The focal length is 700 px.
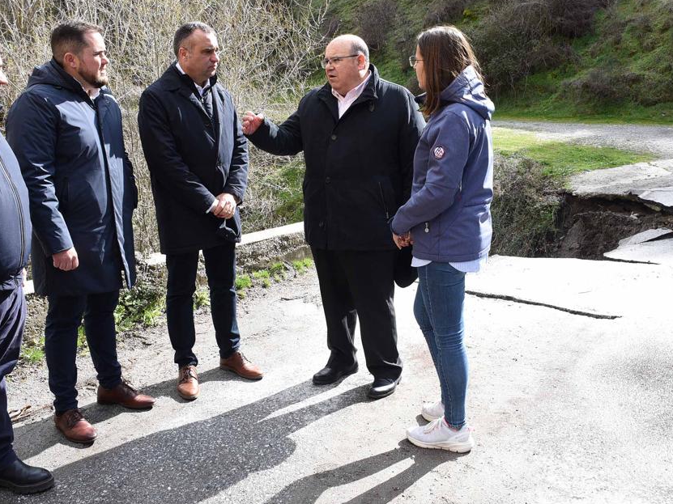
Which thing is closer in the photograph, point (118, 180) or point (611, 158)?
point (118, 180)

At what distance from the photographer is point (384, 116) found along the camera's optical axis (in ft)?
13.0

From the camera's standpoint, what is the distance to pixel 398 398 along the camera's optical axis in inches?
161

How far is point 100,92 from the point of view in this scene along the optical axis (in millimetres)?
3852

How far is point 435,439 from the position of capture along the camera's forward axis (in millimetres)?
3477

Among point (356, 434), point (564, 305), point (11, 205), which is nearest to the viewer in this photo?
point (11, 205)

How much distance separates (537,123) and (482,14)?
8.97 meters

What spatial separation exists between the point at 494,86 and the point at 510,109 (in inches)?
53.4

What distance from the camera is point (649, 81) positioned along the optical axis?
1768 cm

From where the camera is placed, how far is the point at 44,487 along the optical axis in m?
3.28

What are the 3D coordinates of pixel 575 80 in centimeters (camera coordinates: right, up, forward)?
(670, 481, 1930)

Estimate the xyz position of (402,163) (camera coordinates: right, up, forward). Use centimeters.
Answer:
(39, 52, 404)

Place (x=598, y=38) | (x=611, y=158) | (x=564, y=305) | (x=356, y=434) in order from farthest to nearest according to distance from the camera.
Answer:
1. (x=598, y=38)
2. (x=611, y=158)
3. (x=564, y=305)
4. (x=356, y=434)

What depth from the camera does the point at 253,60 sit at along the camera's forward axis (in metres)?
12.2

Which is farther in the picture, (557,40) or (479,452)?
(557,40)

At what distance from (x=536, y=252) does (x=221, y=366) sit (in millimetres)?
6042

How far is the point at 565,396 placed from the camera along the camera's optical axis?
13.1 ft

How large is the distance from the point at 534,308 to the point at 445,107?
265cm

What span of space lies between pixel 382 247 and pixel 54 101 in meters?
1.89

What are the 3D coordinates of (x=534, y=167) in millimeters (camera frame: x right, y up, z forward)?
(3103, 1330, 10844)

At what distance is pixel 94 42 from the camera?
3685mm

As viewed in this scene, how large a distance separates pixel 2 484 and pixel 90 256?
3.70 ft

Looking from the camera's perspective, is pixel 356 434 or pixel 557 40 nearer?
pixel 356 434
